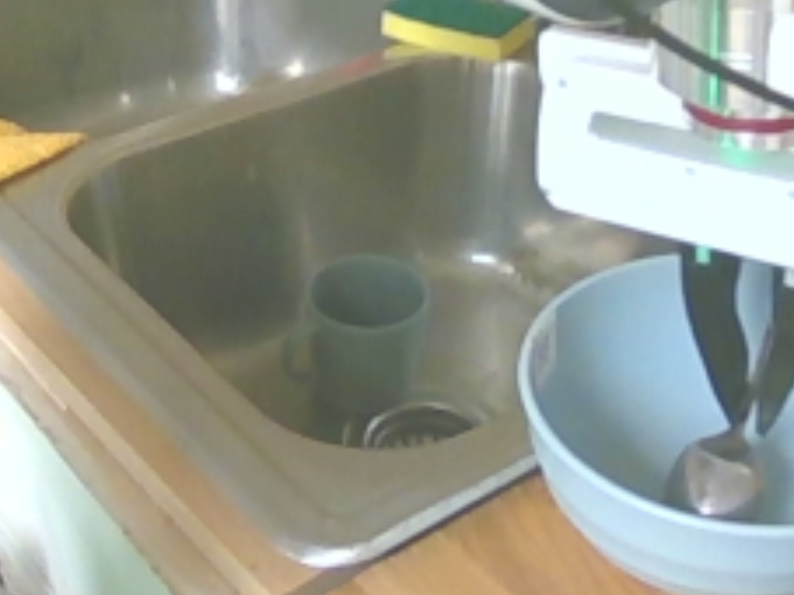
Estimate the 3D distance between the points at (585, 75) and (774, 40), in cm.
10.2
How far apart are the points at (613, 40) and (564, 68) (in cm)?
2.3
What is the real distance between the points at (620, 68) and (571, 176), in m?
0.06
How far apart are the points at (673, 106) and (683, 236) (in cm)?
6.3
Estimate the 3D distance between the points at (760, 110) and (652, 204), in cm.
7.8
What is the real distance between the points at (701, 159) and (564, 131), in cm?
6.5
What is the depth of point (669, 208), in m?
0.58
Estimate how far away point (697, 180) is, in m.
0.56
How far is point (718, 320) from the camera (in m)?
0.60
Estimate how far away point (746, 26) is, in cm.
48.6
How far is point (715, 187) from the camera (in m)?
0.56
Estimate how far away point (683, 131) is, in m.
0.56
